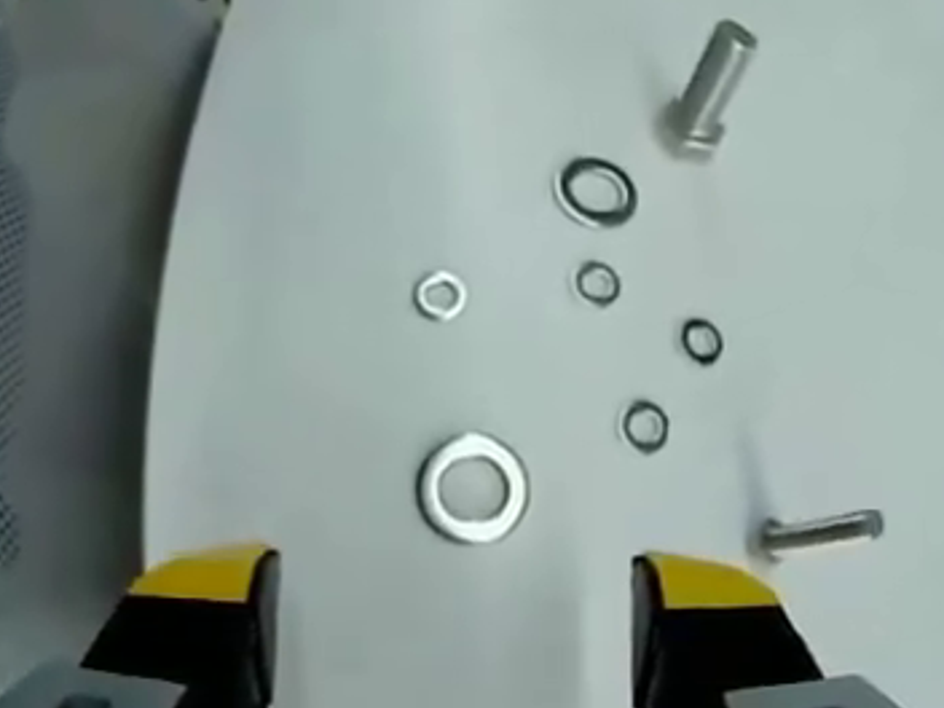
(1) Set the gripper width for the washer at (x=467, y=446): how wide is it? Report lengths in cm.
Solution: 3 cm
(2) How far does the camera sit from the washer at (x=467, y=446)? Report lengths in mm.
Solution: 182 mm
